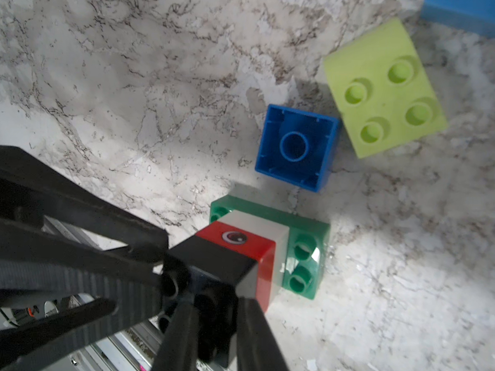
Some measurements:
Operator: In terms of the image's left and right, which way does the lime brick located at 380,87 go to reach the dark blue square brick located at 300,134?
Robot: Left
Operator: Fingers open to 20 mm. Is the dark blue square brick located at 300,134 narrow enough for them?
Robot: No
